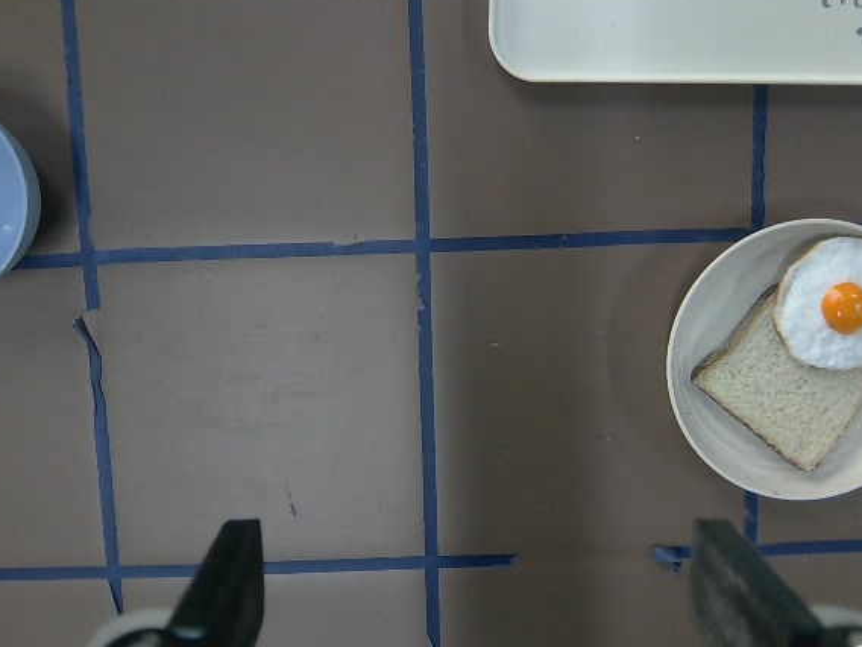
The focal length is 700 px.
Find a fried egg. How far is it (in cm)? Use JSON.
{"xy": [835, 313], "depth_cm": 47.8}
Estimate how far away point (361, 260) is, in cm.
50.7
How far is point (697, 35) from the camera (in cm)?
48.8
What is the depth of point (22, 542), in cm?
53.0
